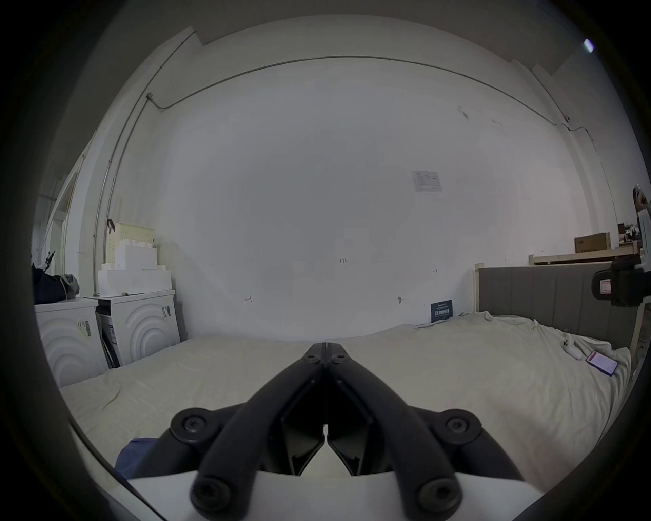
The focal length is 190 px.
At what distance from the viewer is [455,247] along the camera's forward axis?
114.7 centimetres

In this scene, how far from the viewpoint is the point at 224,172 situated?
1.231 meters

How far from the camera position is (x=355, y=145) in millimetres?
1203

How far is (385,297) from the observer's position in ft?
3.772

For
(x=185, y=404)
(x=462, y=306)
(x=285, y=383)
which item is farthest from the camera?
(x=462, y=306)

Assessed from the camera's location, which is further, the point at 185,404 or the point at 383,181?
the point at 383,181

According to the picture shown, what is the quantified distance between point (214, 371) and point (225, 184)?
1223 mm

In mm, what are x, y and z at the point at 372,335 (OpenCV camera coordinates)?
(272, 436, 1048)

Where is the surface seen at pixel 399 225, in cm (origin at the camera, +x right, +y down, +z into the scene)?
(47.1, -22.8, 117.0)

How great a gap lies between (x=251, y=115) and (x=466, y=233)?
6.375ft

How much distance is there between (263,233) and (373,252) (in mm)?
714

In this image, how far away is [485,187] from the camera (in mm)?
1153

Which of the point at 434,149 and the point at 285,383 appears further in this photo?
the point at 434,149

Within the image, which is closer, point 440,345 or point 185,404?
point 185,404

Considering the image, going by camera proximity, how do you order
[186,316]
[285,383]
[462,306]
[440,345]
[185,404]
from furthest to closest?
[186,316]
[462,306]
[440,345]
[185,404]
[285,383]

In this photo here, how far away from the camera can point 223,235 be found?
1.212 meters

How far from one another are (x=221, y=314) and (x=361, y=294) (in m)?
0.969

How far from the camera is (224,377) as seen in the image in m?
0.600

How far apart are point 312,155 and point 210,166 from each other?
2.718 feet

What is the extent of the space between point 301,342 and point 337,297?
1.140 feet

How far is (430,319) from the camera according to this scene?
44.34 inches

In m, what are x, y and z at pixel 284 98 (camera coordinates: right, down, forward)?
(-0.359, -1.408, 1.245)

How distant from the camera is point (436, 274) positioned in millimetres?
1144
